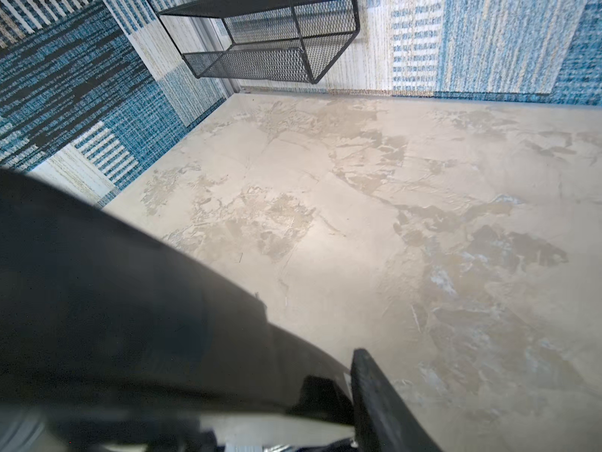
In this picture, how far from the camera is pixel (560, 57)? In centimeters, please. Leave out the unit. -> 29.0
How much deeper does pixel (92, 80) sit in the image than pixel (504, 284)? In centimeters, please. Leave out the unit. -> 27.1
Tell me the distance from the viewpoint to pixel (411, 169). In centimeters, please. Leave out the unit. -> 30.0
